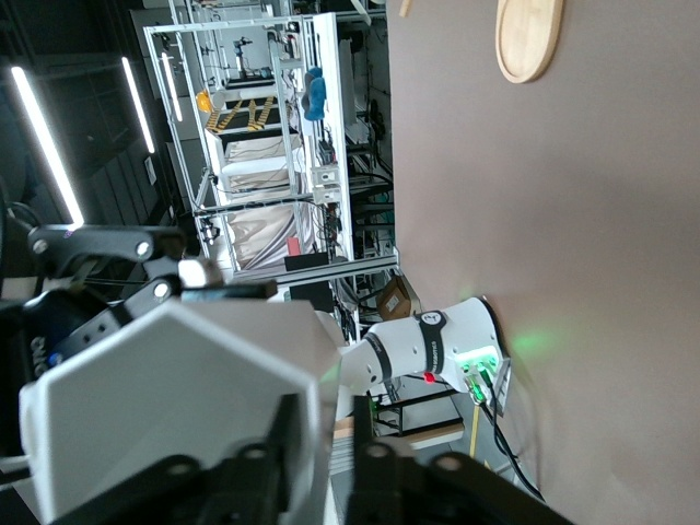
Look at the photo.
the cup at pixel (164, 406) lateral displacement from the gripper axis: Left 2.2 in
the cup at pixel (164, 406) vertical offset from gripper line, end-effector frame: Up 0.4 in
